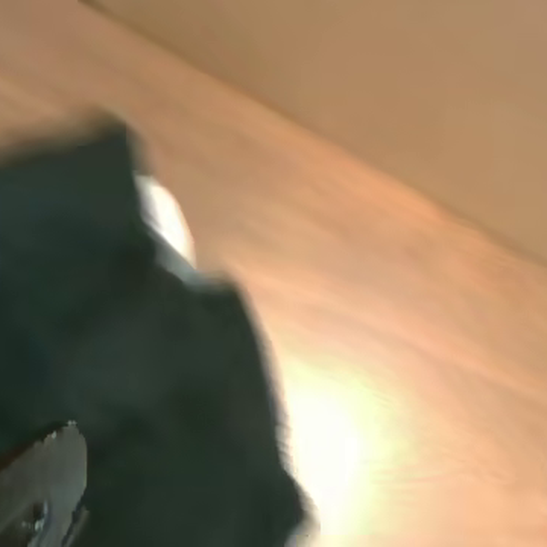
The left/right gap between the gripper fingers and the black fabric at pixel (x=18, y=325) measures 8 inches to the left.
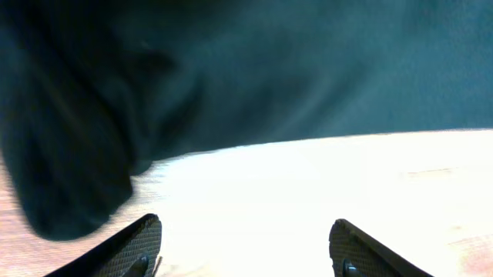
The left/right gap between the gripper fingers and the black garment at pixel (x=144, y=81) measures 2 inches to the left.
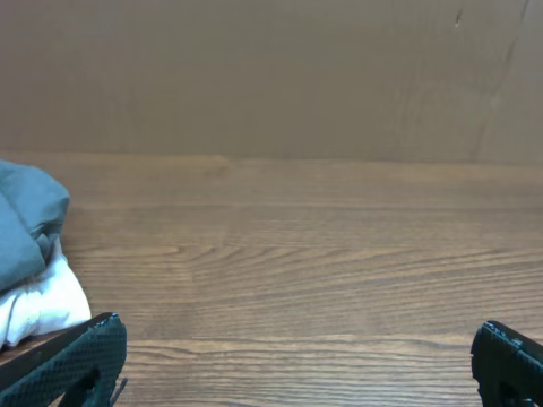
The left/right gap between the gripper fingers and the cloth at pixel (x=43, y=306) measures 8 inches to the left.
